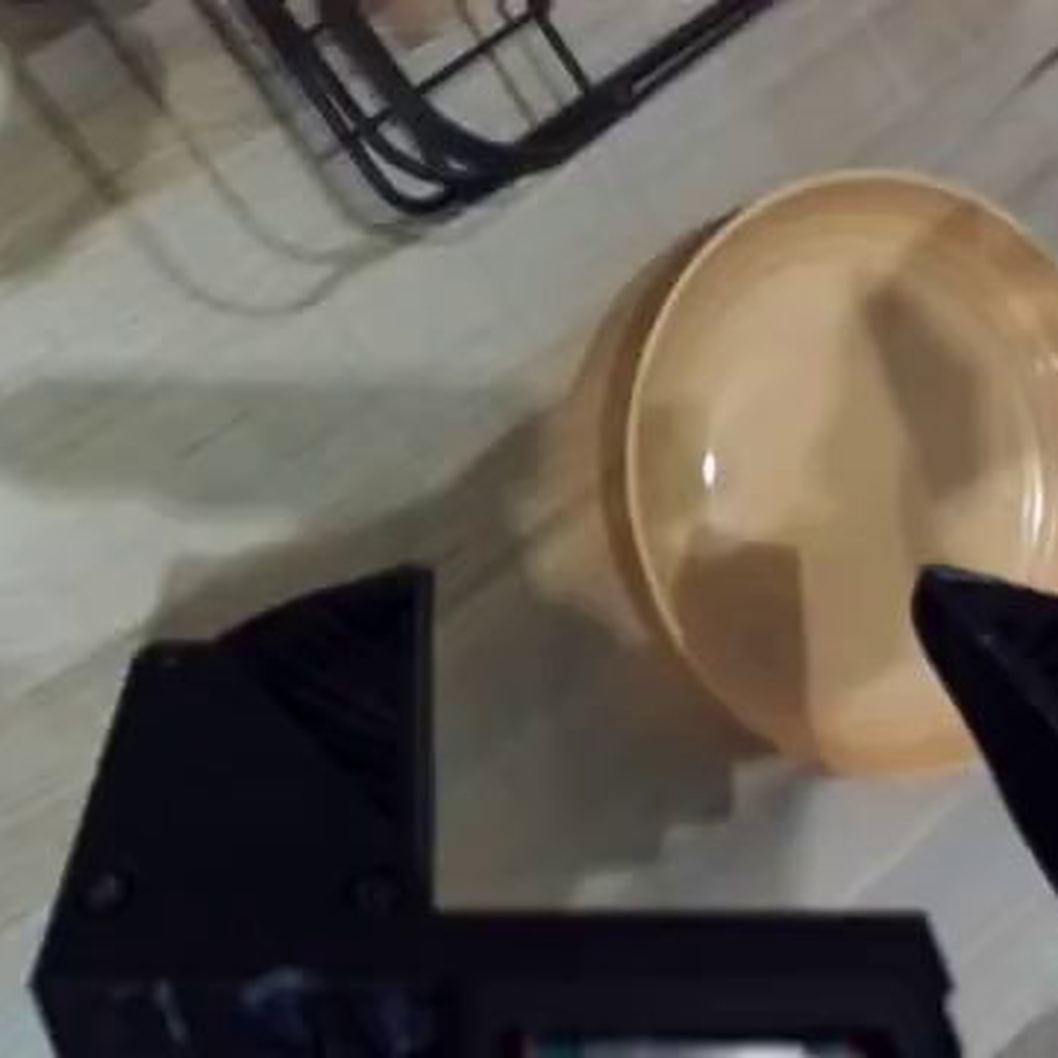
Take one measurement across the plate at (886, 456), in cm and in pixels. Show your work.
Physical size ≈ 17.4 cm
Edges: (701, 685), (1022, 228)
Size in pixels = √((1022 - 701)² + (685 - 228)²) = 558 px
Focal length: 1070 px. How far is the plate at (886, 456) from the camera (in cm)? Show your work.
Distance from the camera = focal length · physical size / size in pixels = 1070 · 17.4 / 558 = 33.4 cm
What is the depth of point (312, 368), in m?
0.292
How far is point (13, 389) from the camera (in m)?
0.271
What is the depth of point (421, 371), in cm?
30.0
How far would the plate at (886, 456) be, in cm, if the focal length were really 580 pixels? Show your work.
Distance from the camera = focal length · physical size / size in pixels = 580 · 17.4 / 558 = 18.1 cm
